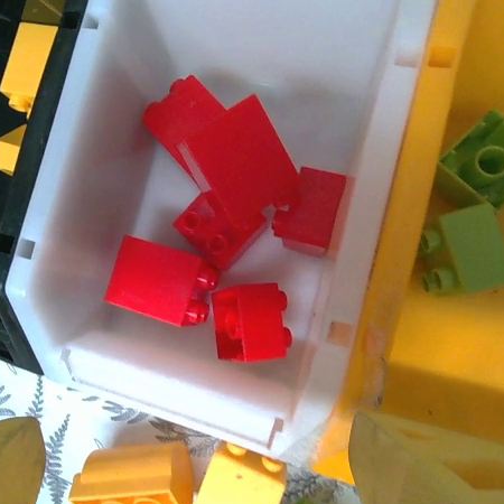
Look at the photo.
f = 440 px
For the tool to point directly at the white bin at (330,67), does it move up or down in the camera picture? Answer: Up.
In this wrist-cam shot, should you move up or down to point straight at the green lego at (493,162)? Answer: Up.
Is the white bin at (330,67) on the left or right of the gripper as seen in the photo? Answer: Right.
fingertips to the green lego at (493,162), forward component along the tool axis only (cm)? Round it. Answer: 11 cm.
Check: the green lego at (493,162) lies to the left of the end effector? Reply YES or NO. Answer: NO.
